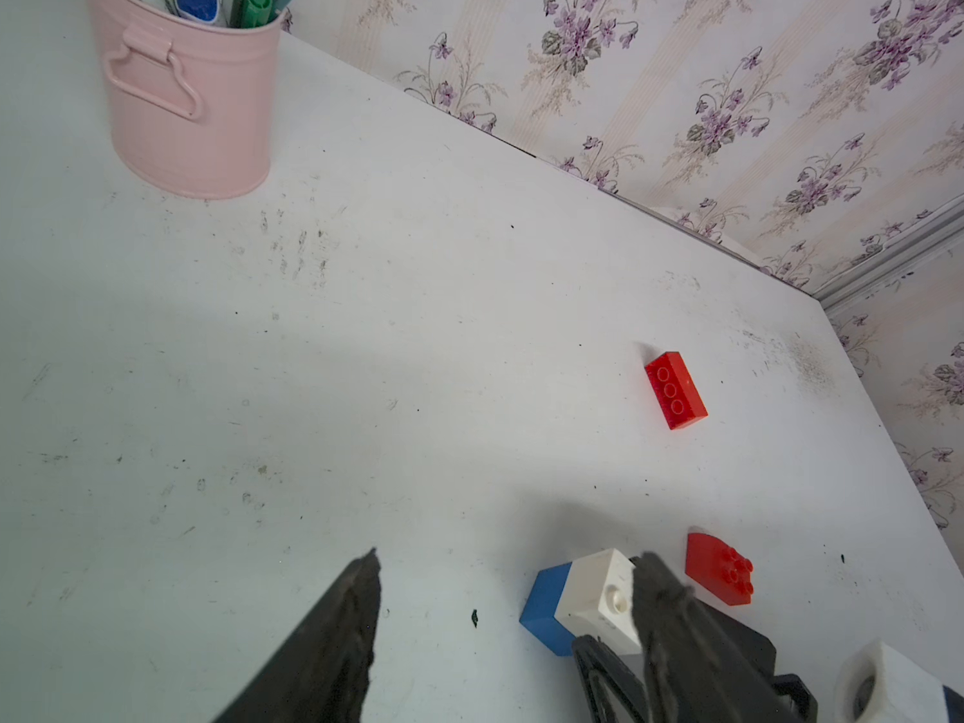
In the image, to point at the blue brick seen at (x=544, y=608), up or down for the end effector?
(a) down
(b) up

a

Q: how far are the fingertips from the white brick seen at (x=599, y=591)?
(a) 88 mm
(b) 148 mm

b

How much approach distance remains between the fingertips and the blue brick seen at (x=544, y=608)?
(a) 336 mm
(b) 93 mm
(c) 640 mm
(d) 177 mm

b

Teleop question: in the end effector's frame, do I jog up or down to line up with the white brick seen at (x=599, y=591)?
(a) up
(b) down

b

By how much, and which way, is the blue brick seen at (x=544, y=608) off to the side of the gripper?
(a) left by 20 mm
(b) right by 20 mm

b

